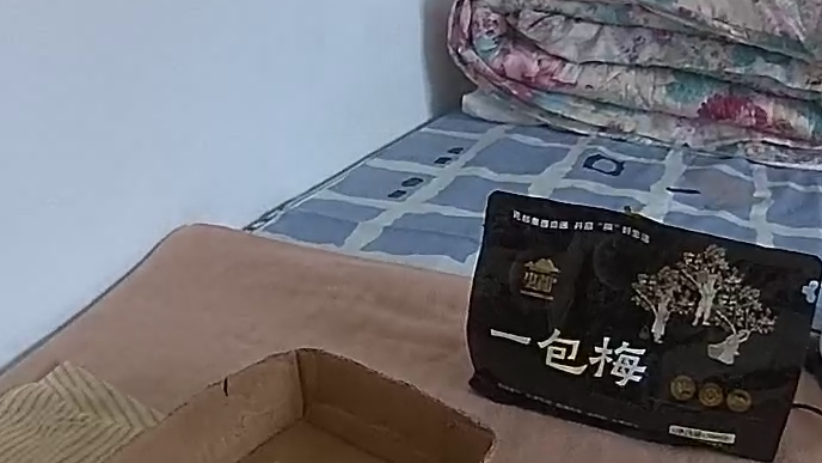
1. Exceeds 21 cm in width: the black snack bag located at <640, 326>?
no
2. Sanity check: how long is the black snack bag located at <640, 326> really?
23.2 cm
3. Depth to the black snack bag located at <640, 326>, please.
49.1 cm
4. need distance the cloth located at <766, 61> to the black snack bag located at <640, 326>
78.2 cm
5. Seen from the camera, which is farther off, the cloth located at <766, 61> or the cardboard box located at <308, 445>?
the cloth
